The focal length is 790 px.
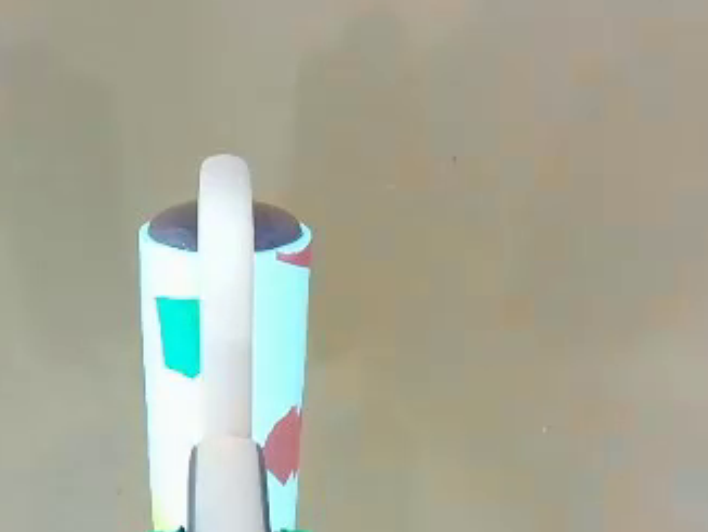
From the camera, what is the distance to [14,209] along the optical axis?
351mm

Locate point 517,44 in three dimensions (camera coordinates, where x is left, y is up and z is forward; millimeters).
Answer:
(-77, 103, 351)

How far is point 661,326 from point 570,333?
48 millimetres

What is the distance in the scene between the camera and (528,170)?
357mm

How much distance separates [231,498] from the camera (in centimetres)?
15.5

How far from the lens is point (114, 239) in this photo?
1.161ft

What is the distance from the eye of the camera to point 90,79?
347 mm

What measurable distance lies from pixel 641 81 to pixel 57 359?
0.310m

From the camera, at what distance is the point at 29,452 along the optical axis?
36.1 centimetres

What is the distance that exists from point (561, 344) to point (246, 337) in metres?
0.216

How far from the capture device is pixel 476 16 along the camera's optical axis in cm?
35.0

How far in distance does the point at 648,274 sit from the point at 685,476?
10.5 centimetres

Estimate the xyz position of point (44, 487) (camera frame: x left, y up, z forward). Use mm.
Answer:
(155, -110, 363)

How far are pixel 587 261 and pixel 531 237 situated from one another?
0.098 ft

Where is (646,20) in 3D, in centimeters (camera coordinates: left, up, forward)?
(-14.1, 12.0, 35.1)

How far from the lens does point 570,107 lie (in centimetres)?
35.4

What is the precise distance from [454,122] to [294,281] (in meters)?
0.174

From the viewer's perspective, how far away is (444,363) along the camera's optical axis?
14.31 inches
